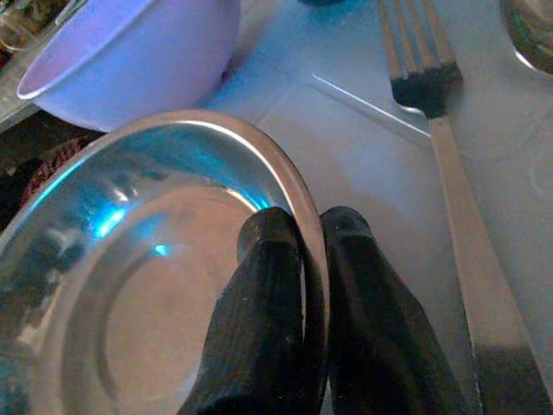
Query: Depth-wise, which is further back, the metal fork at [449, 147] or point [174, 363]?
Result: point [174, 363]
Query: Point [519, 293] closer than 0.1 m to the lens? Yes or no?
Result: yes
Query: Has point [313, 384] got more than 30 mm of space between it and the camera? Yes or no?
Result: yes
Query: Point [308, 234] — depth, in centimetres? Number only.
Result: 8
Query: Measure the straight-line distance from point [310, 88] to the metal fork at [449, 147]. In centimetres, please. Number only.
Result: 7
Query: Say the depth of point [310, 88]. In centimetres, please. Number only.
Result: 15
